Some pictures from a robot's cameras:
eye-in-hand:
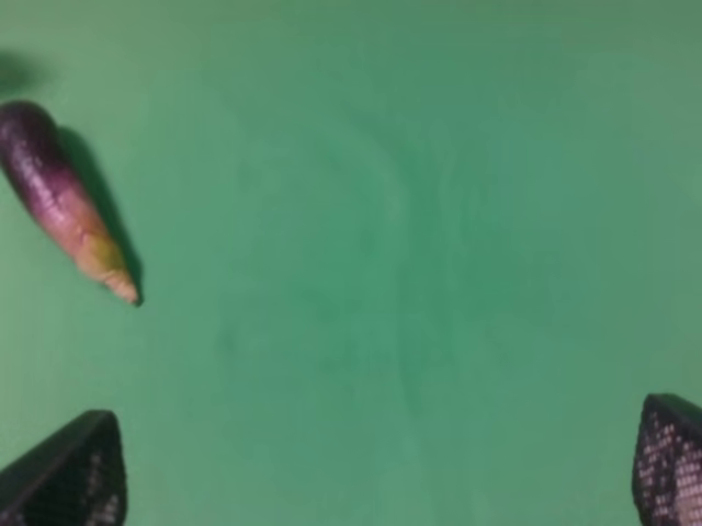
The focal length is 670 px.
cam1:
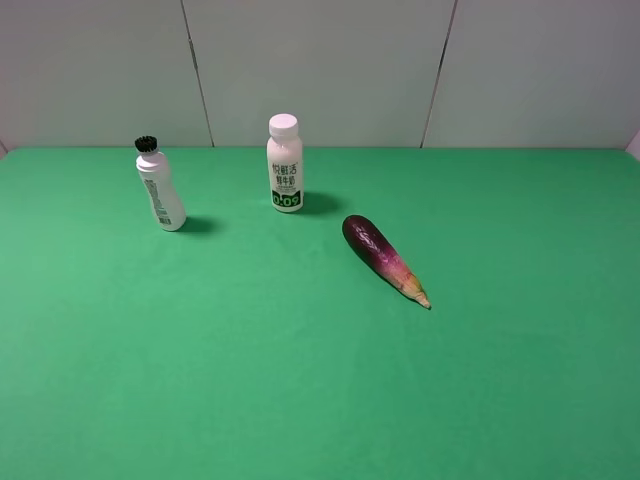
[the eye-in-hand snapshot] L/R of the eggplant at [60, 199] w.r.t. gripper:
left
